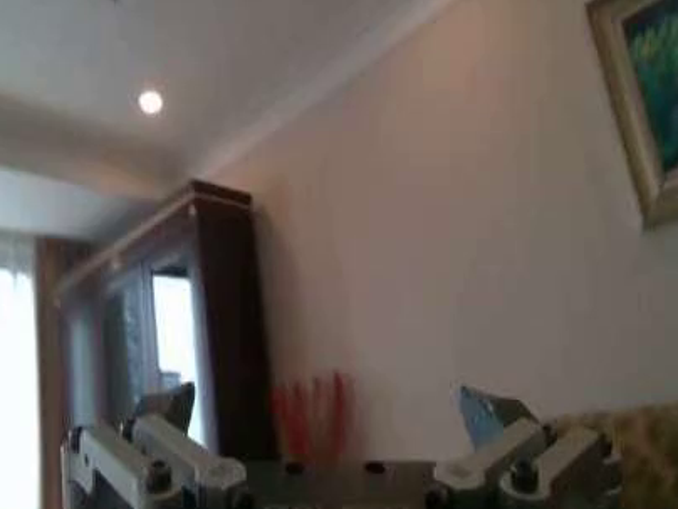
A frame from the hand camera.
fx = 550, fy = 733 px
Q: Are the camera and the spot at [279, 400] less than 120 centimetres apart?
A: No
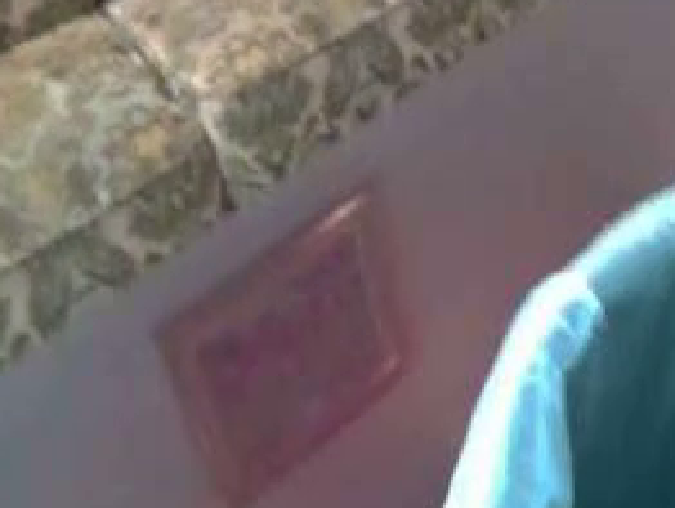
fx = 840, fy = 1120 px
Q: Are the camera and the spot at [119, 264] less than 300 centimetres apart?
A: Yes
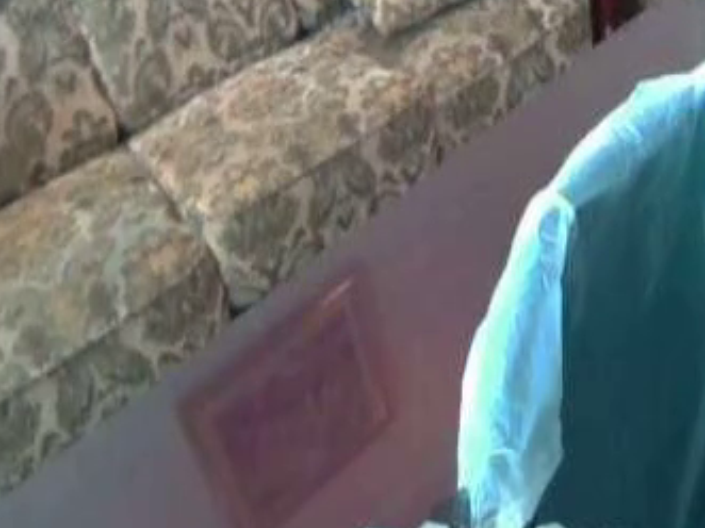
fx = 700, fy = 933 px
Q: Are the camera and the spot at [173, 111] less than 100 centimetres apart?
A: No
